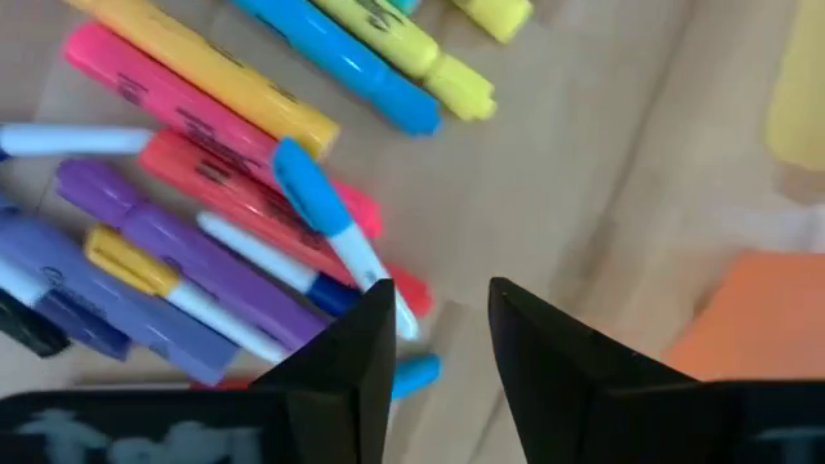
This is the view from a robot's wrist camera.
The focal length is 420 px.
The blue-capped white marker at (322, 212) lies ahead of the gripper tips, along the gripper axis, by 43 millimetres.
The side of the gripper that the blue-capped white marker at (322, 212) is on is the left.
